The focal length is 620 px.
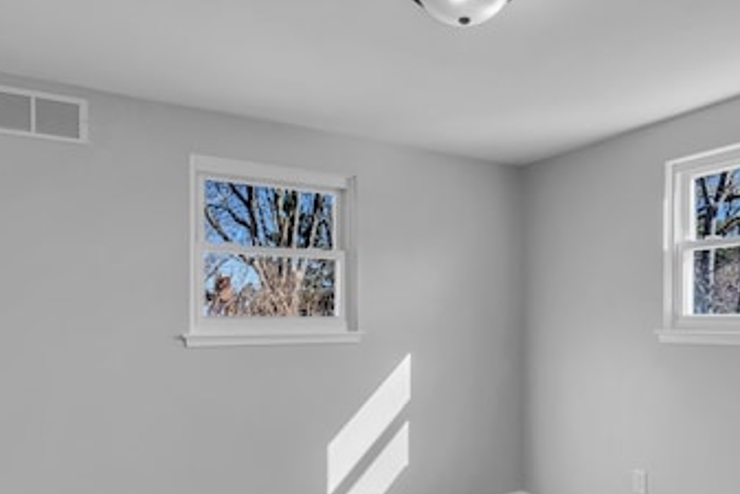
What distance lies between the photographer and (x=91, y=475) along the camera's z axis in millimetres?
2949

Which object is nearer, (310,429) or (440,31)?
(440,31)

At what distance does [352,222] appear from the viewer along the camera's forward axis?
12.5 feet

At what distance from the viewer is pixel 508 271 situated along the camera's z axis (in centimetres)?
431

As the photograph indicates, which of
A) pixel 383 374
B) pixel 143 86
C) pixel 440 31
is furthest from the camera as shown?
pixel 383 374

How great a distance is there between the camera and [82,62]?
9.49ft

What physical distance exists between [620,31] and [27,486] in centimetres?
316

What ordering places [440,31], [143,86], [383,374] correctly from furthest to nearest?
1. [383,374]
2. [143,86]
3. [440,31]

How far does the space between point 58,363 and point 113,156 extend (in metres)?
1.01

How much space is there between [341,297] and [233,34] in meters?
1.68

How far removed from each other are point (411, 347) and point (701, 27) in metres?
2.33

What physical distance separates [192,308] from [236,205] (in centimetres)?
63

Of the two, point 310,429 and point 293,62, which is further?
point 310,429

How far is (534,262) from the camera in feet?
14.0

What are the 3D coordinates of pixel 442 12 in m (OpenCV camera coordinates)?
(0.25, -0.75, 2.12)

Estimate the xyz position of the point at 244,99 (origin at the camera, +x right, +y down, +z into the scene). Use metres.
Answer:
(-0.60, -0.71, 3.29)

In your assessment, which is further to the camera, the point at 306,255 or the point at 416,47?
the point at 306,255

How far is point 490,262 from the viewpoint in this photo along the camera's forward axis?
4246 mm

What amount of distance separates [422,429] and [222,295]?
1495 mm

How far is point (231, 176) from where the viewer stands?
352 cm

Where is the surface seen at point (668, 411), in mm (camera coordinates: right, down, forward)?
(1644, 902, 3189)

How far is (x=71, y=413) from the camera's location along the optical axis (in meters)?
2.96

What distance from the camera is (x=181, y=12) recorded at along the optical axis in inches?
96.0
